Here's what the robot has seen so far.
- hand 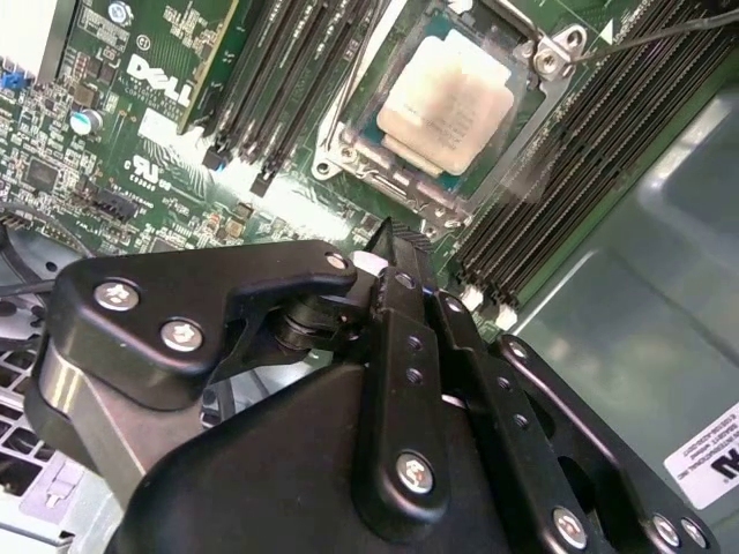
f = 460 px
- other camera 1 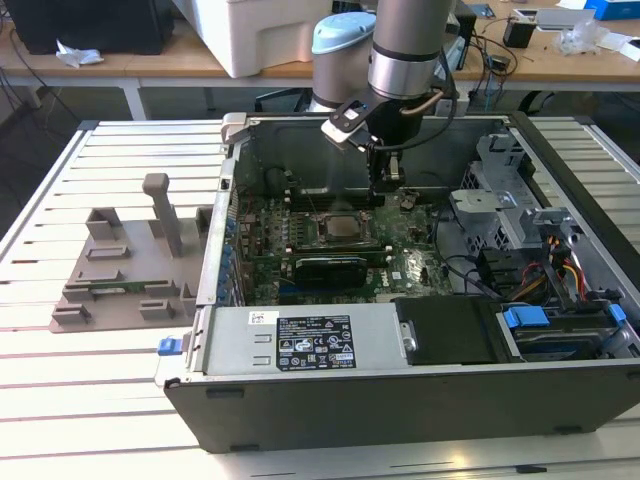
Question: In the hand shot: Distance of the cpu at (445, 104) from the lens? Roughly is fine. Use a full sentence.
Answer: By my estimate, the cpu at (445, 104) is 7 inches from the camera.

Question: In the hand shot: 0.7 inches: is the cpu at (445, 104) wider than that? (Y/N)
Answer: Y

